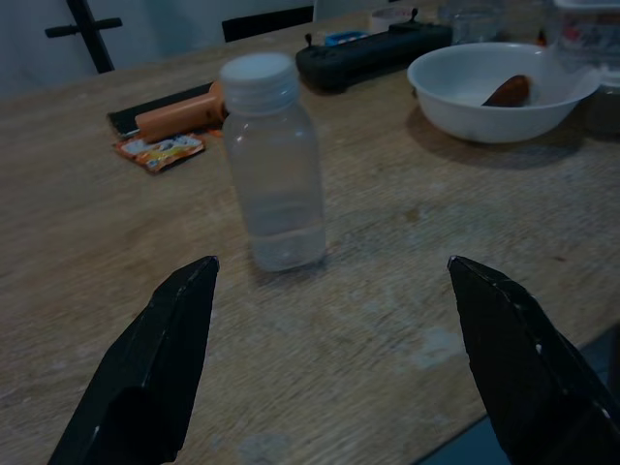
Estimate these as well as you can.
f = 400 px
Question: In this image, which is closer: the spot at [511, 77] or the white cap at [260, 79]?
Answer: The white cap at [260, 79].

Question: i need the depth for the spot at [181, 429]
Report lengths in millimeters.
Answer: Approximately 76 mm.

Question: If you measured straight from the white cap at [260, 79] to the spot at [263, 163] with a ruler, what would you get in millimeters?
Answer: Approximately 42 mm.

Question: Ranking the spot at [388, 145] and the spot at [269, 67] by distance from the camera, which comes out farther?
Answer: The spot at [388, 145].

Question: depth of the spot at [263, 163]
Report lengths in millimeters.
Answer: Approximately 205 mm.

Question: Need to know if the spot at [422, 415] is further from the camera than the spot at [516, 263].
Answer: No.

